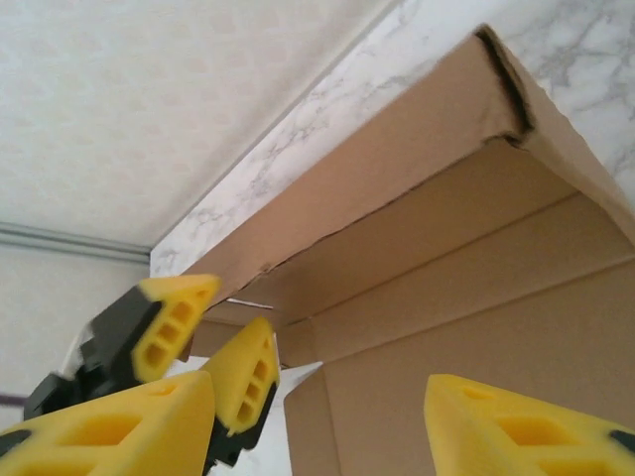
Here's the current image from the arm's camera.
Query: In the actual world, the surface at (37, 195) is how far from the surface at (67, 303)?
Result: 214 mm
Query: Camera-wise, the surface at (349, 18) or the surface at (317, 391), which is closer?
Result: the surface at (317, 391)
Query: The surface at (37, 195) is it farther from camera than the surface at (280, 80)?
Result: yes
